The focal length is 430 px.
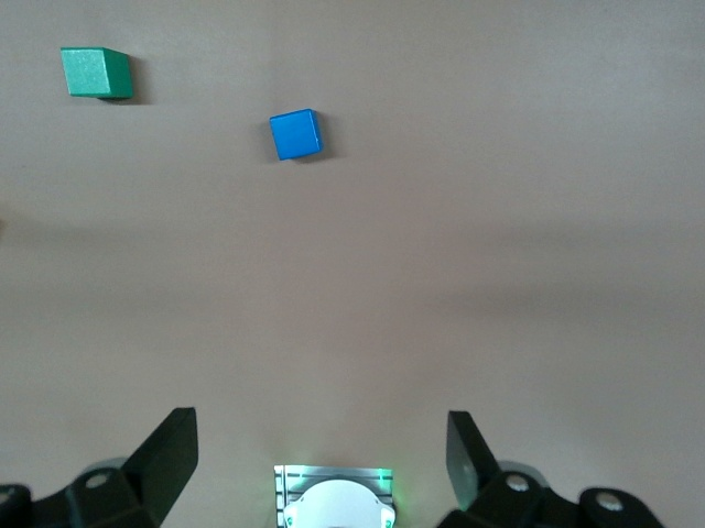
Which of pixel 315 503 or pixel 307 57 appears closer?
pixel 307 57

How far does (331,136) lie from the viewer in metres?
0.537

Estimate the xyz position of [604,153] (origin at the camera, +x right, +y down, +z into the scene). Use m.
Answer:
(0.315, -0.142, 0.535)

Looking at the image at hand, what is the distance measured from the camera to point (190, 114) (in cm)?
53.2

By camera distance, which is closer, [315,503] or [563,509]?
[563,509]

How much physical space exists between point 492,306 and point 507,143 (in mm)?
222

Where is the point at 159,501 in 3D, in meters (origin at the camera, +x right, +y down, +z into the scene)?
(-0.057, 0.068, 0.123)

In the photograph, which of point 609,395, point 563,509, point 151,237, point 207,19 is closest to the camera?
point 563,509

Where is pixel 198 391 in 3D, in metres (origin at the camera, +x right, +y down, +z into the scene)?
(-0.242, 0.194, 0.656)

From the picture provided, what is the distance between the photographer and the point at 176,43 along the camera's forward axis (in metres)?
0.507

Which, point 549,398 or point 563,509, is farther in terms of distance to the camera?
point 549,398

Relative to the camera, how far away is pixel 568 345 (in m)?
0.618

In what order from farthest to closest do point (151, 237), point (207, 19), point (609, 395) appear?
point (609, 395) → point (151, 237) → point (207, 19)

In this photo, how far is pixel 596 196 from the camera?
21.72 inches

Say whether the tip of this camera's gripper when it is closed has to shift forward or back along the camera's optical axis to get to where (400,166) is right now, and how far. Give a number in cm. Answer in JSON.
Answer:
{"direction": "forward", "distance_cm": 38.3}

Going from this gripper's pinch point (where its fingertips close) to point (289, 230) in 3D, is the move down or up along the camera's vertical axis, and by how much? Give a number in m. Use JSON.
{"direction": "up", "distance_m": 0.107}

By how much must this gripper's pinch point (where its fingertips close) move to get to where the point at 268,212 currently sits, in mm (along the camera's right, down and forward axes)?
(-105, -130, 405)

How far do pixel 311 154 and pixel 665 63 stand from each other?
0.435m

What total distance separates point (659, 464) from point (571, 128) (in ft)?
1.831

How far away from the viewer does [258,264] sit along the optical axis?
591mm

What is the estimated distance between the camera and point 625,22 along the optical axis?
0.490 metres

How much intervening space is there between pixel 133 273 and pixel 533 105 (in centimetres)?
57.6

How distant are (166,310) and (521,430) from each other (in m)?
0.570

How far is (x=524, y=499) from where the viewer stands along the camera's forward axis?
0.322 ft

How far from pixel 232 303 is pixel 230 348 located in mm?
73

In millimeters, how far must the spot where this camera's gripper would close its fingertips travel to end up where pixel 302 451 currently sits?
581

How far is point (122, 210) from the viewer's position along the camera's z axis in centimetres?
57.1
